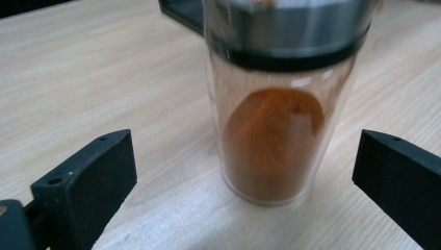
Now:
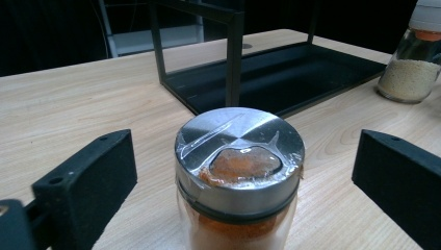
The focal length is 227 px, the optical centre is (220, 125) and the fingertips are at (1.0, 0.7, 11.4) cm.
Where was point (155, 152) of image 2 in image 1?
[168, 76]
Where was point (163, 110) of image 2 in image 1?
[170, 37]
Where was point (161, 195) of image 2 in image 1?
[181, 113]
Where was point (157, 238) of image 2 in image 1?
[183, 152]
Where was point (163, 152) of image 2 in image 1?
[177, 75]
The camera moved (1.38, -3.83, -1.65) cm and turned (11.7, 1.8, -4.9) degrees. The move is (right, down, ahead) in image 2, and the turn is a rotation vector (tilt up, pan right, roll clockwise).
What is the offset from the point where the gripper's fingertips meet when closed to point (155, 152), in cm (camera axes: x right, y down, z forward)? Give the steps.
Same point in image 1: (168, 76)
Lens distortion: small
Without the rotation = (168, 76) rotated by (-11.7, -1.8, 4.9) degrees = (164, 118)
Disparity in y = 118 − 152 = -34 px
Pixels from centre = 118 − 125 = -7 px
Depth = (focal length × move down − pixels from centre × move ahead) ÷ disparity = (227 × (-3.83) − (-7) × (-1.65)) ÷ (-34) = (-869.41 − 11.55) ÷ (-34) = -880.96 ÷ (-34) = 25.9 cm
Right of the camera = (x − centre x) × depth ÷ focal length = (155 − 220) × 25.9 ÷ 227 = -7.4 cm
Down from the camera = (y − centre y) × depth ÷ focal length = (152 − 125) × 25.9 ÷ 227 = 3.1 cm
From the fingertips = (right, down, depth) − fingertips = (-7.4, 3.1, 25.9) − (1.0, 0.7, 11.4) = (-8.4, 2.4, 14.5) cm
Would closing now pinch that exact spot? no
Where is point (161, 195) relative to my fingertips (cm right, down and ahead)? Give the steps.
Same point in image 1: (181, 113)
Lens distortion: small
Without the rotation = (181, 113) rotated by (-11.7, -1.8, 4.9) degrees = (172, 156)
Disparity in y = 156 − 195 = -39 px
Pixels from centre = 156 − 125 = 31 px
Depth = (focal length × move down − pixels from centre × move ahead) ÷ disparity = (227 × (-3.83) − 31 × (-1.65)) ÷ (-39) = (-869.41 − (-51.15)) ÷ (-39) = -818.26 ÷ (-39) = 21.0 cm
Right of the camera = (x − centre x) × depth ÷ focal length = (161 − 220) × 21.0 ÷ 227 = -5.5 cm
Down from the camera = (y − centre y) × depth ÷ focal length = (195 − 125) × 21.0 ÷ 227 = 6.5 cm
From the fingertips = (right, down, depth) − fingertips = (-5.5, 6.5, 21.0) − (1.0, 0.7, 11.4) = (-6.5, 5.8, 9.6) cm
Would closing now pinch that exact spot? no
